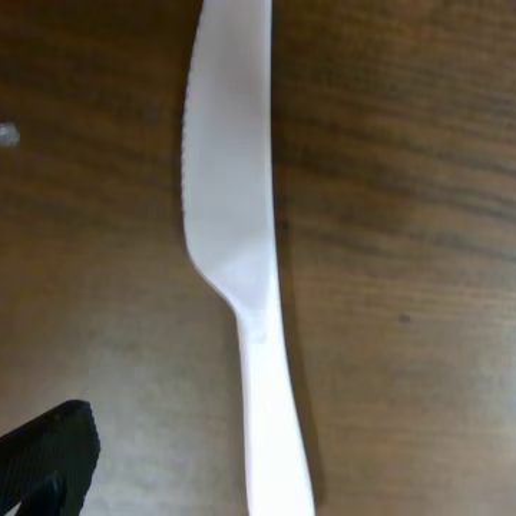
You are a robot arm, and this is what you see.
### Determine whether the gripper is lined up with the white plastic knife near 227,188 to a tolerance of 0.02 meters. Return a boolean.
False

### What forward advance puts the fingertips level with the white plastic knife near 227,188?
0.036 meters

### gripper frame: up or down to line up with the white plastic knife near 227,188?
Up

